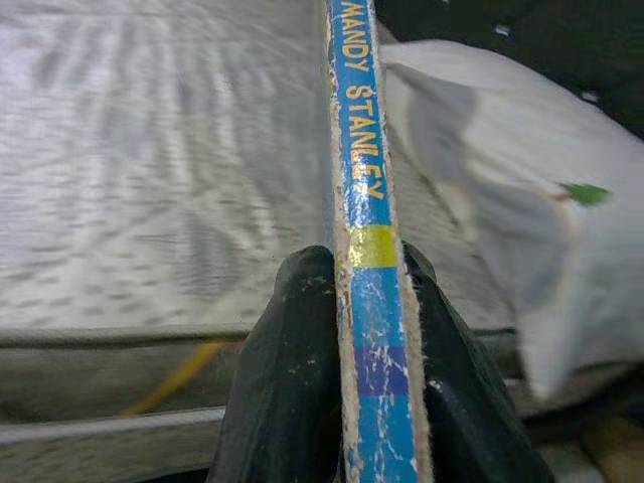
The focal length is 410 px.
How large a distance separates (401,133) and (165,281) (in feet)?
1.51

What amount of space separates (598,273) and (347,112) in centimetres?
41.6

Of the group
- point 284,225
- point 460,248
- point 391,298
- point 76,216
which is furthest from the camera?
point 460,248

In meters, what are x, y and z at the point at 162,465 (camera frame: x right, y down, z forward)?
(-0.148, 0.204, 0.371)

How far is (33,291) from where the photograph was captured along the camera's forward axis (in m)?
0.27

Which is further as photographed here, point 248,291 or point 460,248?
point 460,248

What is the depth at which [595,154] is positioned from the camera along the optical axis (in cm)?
46.3

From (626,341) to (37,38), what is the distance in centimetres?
75.8

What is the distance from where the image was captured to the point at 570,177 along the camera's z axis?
439 mm

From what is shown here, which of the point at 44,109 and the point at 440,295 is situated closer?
the point at 440,295

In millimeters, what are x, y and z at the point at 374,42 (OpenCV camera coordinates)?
(11, -43, 88)

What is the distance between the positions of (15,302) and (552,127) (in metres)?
0.56

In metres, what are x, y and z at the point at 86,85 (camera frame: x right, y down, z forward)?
(-0.269, -0.176, 0.458)

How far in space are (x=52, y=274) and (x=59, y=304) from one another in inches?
1.03

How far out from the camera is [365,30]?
0.294ft

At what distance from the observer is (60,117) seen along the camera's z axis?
0.40 metres

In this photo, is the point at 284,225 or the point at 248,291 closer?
the point at 248,291

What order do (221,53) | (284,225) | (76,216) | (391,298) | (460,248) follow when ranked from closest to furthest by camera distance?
(391,298) → (76,216) → (284,225) → (460,248) → (221,53)

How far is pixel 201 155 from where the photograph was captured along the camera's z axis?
439 millimetres

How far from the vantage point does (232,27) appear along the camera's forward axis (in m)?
0.78

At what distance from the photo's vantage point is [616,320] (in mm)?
419

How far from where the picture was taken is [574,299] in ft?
1.30

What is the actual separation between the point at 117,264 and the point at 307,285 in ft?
0.91
